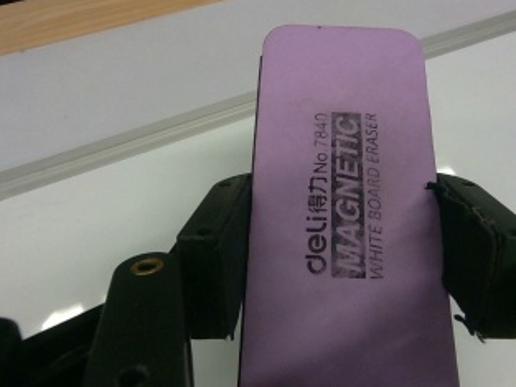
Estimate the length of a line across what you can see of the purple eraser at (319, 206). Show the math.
True span: about 4.4 cm
Opposite edges: (253, 206), (436, 206)
Span in the image = 436 - 253 = 183 px
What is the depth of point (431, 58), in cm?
23.8
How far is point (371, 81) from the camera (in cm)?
9.9
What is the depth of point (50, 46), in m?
0.26
